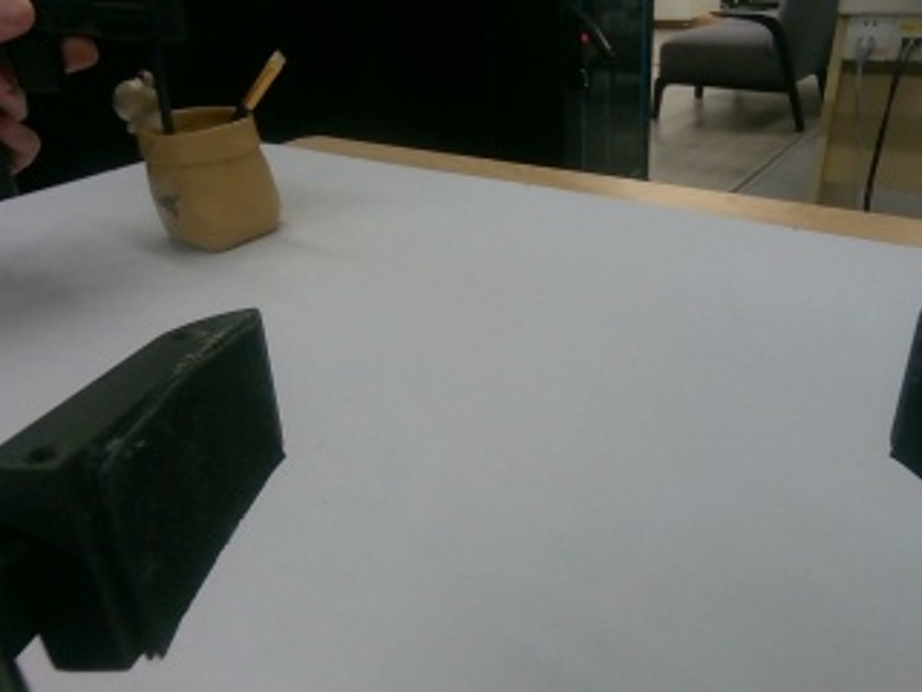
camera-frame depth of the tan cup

38.5 cm

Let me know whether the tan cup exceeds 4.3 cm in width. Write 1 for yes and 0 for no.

1

